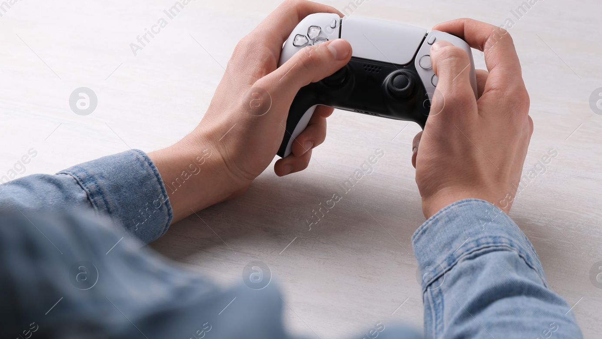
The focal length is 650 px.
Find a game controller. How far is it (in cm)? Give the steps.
Position in the image: (368, 70)
Opposite edges: (279, 64), (472, 56)
Apparent size = √((472 − 279)² + (64 − 56)²) = 193 px
Real size ≈ 15.0 cm
Distance from the camera = focal length × real size / apparent size = 650 × 15.0 / 193 = 50.5 cm
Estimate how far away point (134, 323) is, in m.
0.252
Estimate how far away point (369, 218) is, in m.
0.495
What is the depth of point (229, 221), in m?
0.491
